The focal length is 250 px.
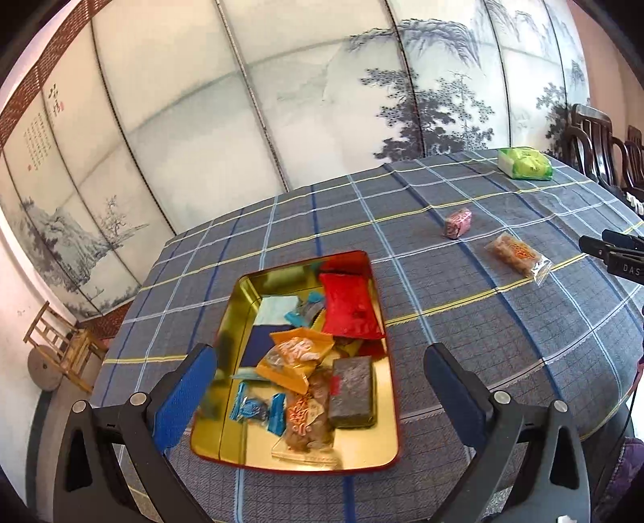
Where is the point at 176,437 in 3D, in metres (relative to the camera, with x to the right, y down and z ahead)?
(-0.050, 0.056, 0.060)

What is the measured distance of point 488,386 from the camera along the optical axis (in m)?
0.173

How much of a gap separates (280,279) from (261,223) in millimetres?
276

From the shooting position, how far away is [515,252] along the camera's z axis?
254 mm

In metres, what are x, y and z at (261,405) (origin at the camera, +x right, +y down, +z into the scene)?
(-0.055, 0.124, 0.206)

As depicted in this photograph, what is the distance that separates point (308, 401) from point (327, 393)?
0.063ft

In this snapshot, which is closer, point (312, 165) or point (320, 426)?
point (320, 426)

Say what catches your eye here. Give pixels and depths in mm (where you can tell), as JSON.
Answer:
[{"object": "pink snack", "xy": [458, 222], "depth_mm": 316}, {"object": "orange clear-wrapped snack", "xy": [518, 254]}, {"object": "small wooden chair", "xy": [60, 345]}, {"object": "green pack", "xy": [524, 162]}, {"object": "painted folding screen", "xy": [282, 101], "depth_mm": 621}, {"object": "red toffee tin", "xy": [372, 297]}]

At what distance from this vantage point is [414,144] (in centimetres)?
72.2

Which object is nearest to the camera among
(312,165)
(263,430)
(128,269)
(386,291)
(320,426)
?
(320,426)

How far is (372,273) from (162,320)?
0.379 metres

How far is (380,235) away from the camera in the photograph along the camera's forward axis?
0.392m

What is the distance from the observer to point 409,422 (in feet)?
0.583

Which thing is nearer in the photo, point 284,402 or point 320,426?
point 320,426

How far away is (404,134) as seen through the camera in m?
0.699

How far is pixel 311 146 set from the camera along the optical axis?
72.6 cm

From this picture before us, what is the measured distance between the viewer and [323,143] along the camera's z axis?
28.45 inches

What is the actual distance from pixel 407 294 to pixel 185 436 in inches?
12.48
